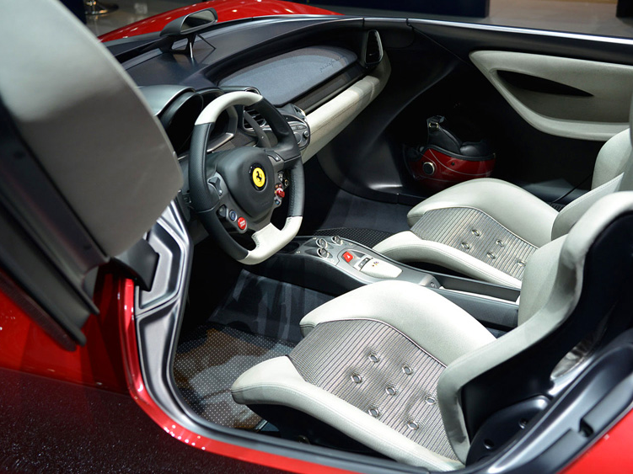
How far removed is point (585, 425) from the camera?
778 mm

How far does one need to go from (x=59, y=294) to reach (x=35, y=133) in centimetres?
22

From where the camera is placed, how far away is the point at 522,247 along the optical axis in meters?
1.89

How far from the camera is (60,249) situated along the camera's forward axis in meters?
0.74

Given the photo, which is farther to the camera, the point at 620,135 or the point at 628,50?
the point at 628,50

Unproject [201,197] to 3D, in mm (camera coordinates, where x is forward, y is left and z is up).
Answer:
(1309, 247, 85)

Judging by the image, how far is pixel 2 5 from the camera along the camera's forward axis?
61cm

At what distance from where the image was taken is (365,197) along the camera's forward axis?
8.40 feet

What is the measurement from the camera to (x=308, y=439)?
1201mm

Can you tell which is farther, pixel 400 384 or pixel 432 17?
pixel 432 17

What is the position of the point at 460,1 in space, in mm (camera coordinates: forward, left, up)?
(6031, -1449, 2371)

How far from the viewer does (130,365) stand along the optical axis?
1013 millimetres

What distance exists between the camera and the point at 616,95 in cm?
193

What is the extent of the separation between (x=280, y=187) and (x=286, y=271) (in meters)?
0.44

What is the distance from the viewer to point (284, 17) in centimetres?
224

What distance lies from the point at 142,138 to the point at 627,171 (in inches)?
35.1

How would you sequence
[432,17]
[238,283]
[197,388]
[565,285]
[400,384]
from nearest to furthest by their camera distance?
[565,285], [400,384], [197,388], [238,283], [432,17]

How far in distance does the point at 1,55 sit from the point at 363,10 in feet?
20.0

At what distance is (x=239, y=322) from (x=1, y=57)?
56.4 inches

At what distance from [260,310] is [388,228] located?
2.28ft

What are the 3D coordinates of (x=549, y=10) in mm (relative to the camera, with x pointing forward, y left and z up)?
(6287, -2456, 2385)

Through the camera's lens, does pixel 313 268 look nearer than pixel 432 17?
Yes

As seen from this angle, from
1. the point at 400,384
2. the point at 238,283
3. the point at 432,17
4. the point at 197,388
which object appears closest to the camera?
the point at 400,384
